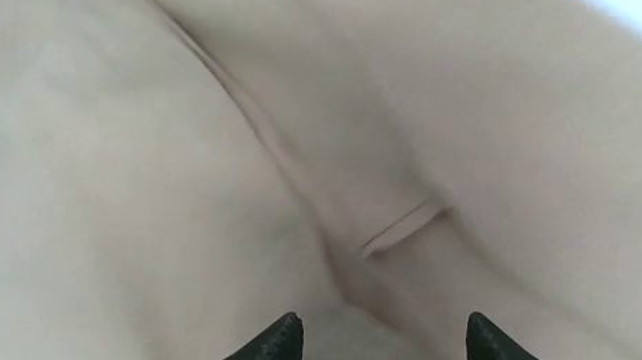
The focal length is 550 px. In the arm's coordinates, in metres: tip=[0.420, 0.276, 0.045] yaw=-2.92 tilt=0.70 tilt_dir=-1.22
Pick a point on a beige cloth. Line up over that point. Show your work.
Beige cloth: pixel (379, 123)
Where the gripper would land: (391, 302)
Error right in the picture ≈ -0.004 m
Error up in the picture ≈ 0.054 m
Picture right, in the arm's axes = (cos(yaw), sin(yaw)) = (cos(-2.92), sin(-2.92)) = (-0.976, -0.220)
Picture up, in the arm's axes = (-sin(yaw), cos(yaw)) = (0.220, -0.976)
Move = error right * picture right + error up * picture up = -0.004 * (-0.976, -0.220) + 0.054 * (0.220, -0.976) = (0.016, -0.052) m
Target = tip + move = (0.420, 0.276) + (0.016, -0.052) = (0.436, 0.224) m
Length of the move = sqrt(0.016^2 + (-0.052)^2) = 0.054 m
Lined up already (within 0.02 m)? 0.054 >= 0.02, so no
